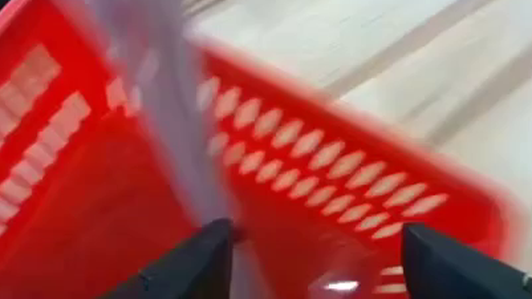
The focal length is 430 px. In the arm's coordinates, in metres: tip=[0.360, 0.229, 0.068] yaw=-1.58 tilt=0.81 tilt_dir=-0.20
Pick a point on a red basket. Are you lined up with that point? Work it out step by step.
Red basket: at (17, 209)
Spot straight below the gripper: (283, 283)
Offset right in the picture ≈ -0.089 m
Offset up in the picture ≈ 0.019 m
Picture right, in the arm's axes = (cos(yaw), sin(yaw)) = (cos(-1.58), sin(-1.58)) = (-0.009, -1.000)
Picture up, in the arm's axes = (-sin(yaw), cos(yaw)) = (1.000, -0.009)
Move = offset right · picture right + offset up · picture up = -0.089 · (-0.009, -1.000) + 0.019 · (1.000, -0.009) = (0.020, 0.089) m
Target = tip + move = (0.360, 0.229) + (0.020, 0.089) = (0.380, 0.318) m
Distance to move = √(0.020² + 0.089²) = 0.091 m
Lined up (within 0.02 m)? 0.091 ≥ 0.02, so no
